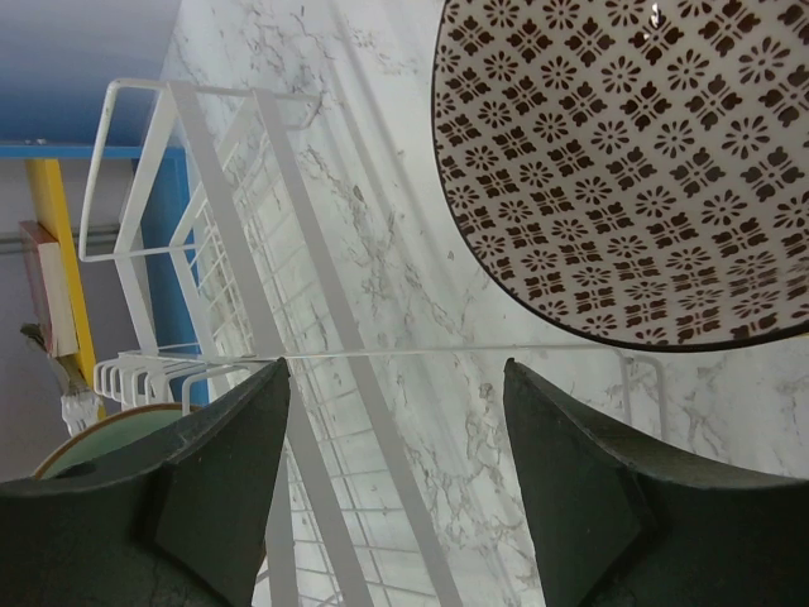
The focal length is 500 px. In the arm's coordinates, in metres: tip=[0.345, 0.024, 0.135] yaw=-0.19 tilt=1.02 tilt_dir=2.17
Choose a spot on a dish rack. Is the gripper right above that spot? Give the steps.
Dish rack: at (250, 294)
Going straight down, the gripper lands at: (601, 308)
Offset right in the picture ≈ -0.146 m
Offset up in the picture ≈ 0.000 m
Picture right, in the arm's axes = (cos(yaw), sin(yaw)) = (cos(-0.19), sin(-0.19)) = (0.982, -0.189)
Picture up, in the arm's axes = (-sin(yaw), cos(yaw)) = (0.189, 0.982)
Move = offset right · picture right + offset up · picture up = -0.146 · (0.982, -0.189) + 0.000 · (0.189, 0.982) = (-0.143, 0.028) m
Target = tip + move = (0.345, 0.024) + (-0.143, 0.028) = (0.202, 0.052) m
Length of the move = √((-0.143)² + 0.028²) = 0.146 m
Lined up (within 0.02 m)? 0.146 ≥ 0.02, so no
